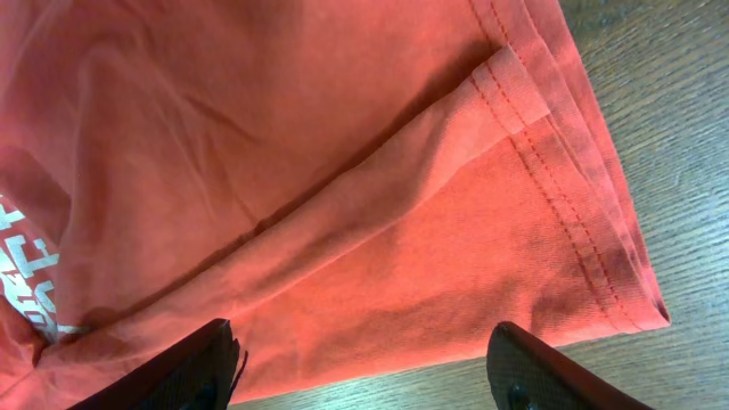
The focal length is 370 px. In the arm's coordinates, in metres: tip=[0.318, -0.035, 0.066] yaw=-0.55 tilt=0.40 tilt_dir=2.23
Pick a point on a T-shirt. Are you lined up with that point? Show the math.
T-shirt: pixel (317, 170)
Where the gripper would land: (424, 239)
Error right in the picture ≈ -0.053 m
Error up in the picture ≈ 0.026 m
Picture right, in the arm's axes = (cos(yaw), sin(yaw)) = (cos(-0.55), sin(-0.55)) = (0.853, -0.523)
Picture up, in the arm's axes = (-sin(yaw), cos(yaw)) = (0.523, 0.853)
Move = error right · picture right + error up · picture up = -0.053 · (0.853, -0.523) + 0.026 · (0.523, 0.853) = (-0.032, 0.050) m
Goal = tip + move = (0.318, -0.035) + (-0.032, 0.050) = (0.286, 0.015) m
Distance to move = √((-0.032)² + 0.050²) = 0.059 m
Lined up (within 0.02 m)? 0.059 ≥ 0.02, so no
